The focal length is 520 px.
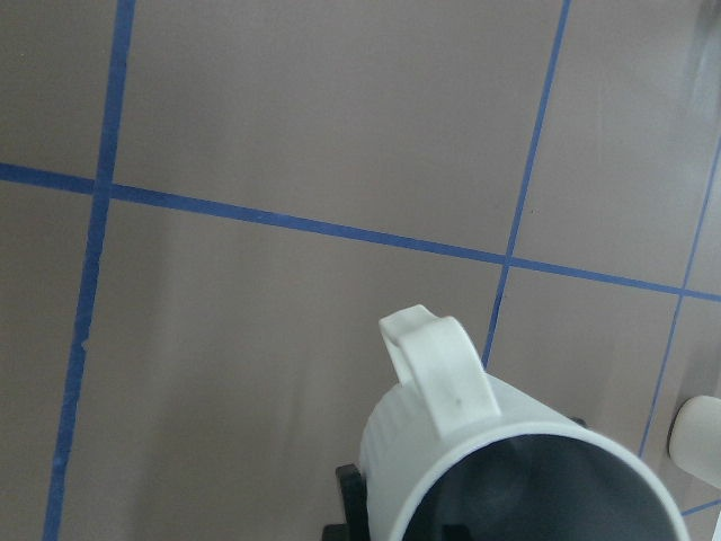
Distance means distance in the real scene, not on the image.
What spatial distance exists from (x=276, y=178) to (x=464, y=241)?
0.685 feet

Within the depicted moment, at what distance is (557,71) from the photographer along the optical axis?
544 mm

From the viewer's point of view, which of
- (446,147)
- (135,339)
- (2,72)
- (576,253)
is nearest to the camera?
(2,72)

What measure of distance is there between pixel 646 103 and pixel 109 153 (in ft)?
2.006

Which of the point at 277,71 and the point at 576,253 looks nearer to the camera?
the point at 277,71

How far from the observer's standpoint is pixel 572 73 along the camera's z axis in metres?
0.559

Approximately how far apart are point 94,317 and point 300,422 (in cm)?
18.9

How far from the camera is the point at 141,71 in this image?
1.095 ft

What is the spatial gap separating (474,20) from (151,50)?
0.287 m

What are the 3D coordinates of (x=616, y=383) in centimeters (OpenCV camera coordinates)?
(35.4, 15.2, 72.4)

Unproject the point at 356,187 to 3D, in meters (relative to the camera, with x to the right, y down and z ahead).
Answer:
(-0.004, -0.072, 0.437)

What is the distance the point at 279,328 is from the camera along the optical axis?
0.422 m

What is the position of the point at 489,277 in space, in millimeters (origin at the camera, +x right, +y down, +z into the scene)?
(134, 4, 546)

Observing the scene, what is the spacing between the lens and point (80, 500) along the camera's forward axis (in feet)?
1.185

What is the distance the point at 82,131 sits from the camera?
322 mm

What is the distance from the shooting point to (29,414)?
1.097ft

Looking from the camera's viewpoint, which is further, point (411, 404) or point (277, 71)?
point (277, 71)

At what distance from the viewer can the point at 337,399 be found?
46.6cm

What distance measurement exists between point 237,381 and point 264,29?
26.2cm

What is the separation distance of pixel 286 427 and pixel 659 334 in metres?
0.597

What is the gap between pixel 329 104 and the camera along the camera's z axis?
16.11 inches

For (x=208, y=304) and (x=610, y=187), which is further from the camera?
(x=610, y=187)

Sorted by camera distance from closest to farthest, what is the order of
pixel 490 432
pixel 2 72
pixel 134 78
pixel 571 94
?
pixel 490 432 → pixel 2 72 → pixel 134 78 → pixel 571 94
